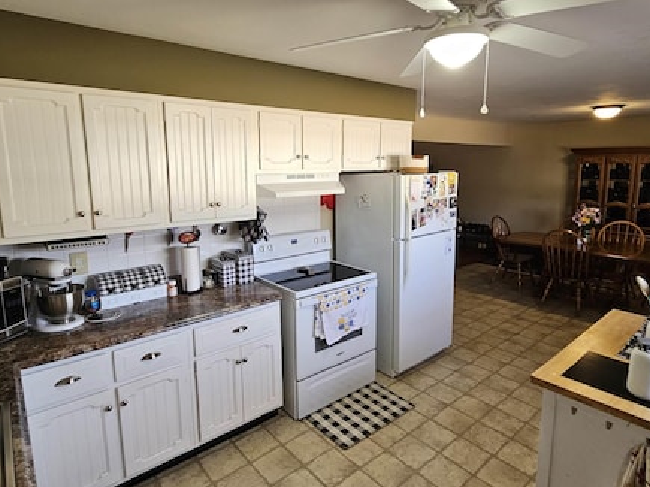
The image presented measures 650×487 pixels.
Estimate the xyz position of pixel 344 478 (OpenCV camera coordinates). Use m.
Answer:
(0.11, 1.30, 2.32)

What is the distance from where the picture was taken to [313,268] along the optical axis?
11.0ft

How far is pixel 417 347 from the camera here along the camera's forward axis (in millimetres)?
3424

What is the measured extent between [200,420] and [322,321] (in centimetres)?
92

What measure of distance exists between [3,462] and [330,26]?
2.11 m

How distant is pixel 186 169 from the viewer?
7.78 feet

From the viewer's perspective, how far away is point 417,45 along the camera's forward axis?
7.65 feet

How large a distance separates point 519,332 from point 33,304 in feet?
13.3

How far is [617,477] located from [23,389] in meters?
2.31

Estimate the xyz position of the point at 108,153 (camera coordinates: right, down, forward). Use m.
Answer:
(-1.11, -0.47, 2.10)

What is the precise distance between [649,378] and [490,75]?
2474mm

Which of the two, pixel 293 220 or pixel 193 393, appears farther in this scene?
pixel 293 220

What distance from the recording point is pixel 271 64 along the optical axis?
9.08 ft

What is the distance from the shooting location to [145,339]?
2.11 m

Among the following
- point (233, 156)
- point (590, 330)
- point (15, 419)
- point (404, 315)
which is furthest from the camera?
point (404, 315)

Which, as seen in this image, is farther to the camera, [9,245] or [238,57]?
[238,57]

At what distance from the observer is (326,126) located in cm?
295

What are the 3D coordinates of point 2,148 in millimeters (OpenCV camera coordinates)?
(-1434, -427, 1830)

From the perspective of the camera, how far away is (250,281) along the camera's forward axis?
9.57ft

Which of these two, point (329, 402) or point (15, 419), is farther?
point (329, 402)

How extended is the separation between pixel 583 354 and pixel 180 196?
220cm

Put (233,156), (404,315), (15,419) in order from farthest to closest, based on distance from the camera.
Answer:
1. (404,315)
2. (233,156)
3. (15,419)

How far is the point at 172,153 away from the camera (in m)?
2.31
